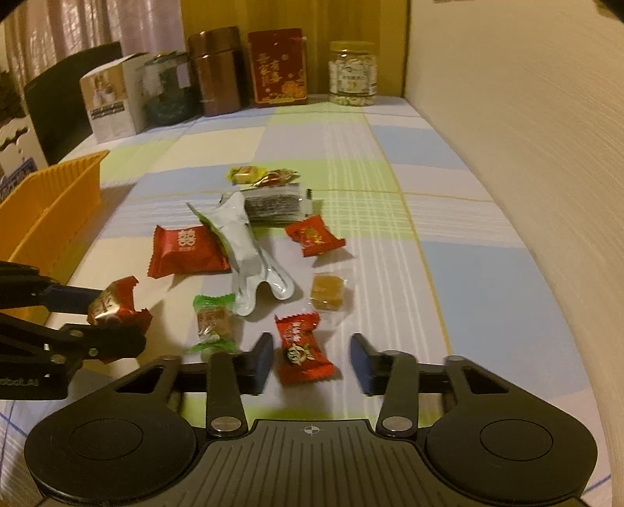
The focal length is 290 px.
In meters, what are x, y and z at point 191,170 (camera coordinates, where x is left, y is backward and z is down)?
(0.162, -0.356, -0.135)

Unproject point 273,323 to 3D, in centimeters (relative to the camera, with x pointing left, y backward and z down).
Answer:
(2.5, -19.0, 3.5)

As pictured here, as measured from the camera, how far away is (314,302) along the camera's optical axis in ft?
0.631

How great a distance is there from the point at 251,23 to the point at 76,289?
631 millimetres

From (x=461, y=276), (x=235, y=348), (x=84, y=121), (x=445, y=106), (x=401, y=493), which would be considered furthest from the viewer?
(x=84, y=121)

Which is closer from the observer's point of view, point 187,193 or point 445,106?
point 187,193

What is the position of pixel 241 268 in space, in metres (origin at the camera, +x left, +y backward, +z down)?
(0.048, -0.199, -0.001)

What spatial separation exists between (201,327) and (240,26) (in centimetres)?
64.7

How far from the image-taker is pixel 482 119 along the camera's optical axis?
29.0 cm

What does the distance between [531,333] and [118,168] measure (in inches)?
23.28

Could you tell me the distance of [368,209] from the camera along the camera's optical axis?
274 mm

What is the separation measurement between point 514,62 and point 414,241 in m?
0.238

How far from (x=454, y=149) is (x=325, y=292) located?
34.8 cm

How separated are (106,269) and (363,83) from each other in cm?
53.7

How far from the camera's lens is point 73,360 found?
93mm

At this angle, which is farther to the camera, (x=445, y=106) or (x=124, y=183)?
(x=445, y=106)

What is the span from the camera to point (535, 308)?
7.20 inches

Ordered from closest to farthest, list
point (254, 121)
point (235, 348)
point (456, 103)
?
point (235, 348), point (456, 103), point (254, 121)

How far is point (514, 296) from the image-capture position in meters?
0.193

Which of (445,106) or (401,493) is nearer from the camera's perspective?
(401,493)

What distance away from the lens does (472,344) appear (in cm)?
17.0

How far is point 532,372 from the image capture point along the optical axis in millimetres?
148

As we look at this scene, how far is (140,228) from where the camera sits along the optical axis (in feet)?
0.894
